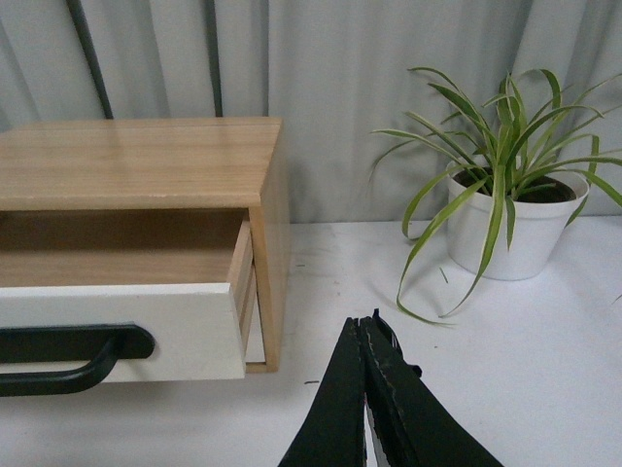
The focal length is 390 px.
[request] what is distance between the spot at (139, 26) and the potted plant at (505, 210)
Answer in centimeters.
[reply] Roughly 51.9 centimeters.
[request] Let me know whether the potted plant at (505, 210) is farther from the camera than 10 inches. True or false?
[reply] True
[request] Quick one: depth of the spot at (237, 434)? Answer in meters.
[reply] The camera is 0.351 meters from the spot at (237, 434).
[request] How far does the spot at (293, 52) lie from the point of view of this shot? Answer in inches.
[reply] Roughly 20.7 inches from the viewpoint.
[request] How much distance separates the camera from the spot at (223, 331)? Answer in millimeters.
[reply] Approximately 234 millimeters.
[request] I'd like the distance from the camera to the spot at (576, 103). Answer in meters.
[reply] Approximately 0.545 meters.
